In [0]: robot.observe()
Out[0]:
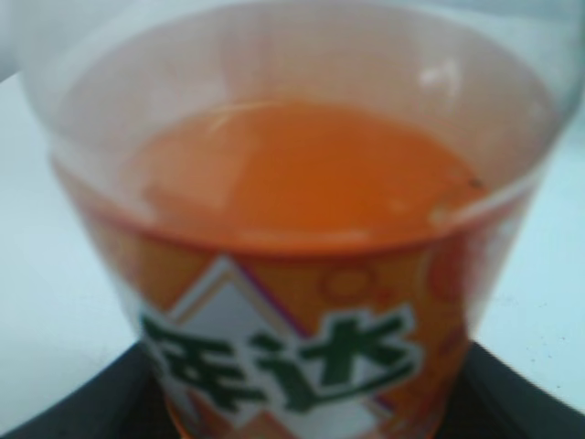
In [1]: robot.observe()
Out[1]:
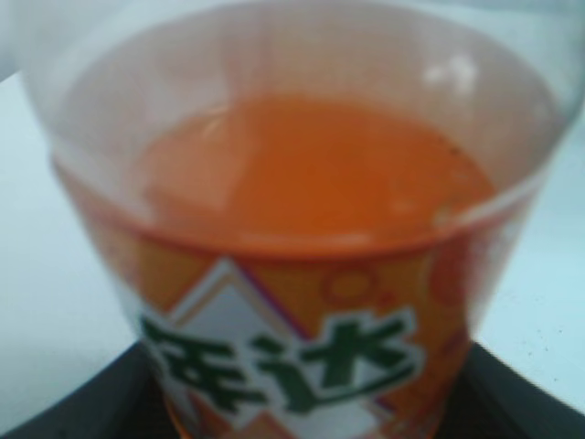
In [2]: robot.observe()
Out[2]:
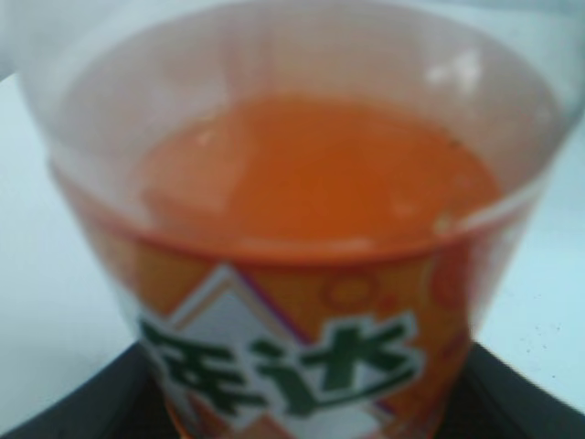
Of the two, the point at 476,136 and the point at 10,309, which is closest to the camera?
point at 10,309
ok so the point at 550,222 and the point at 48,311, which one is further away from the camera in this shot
point at 550,222
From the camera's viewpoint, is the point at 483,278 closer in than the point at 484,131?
Yes
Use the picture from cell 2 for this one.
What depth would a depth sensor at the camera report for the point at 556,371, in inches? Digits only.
8
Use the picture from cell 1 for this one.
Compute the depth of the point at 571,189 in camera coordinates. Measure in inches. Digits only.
12
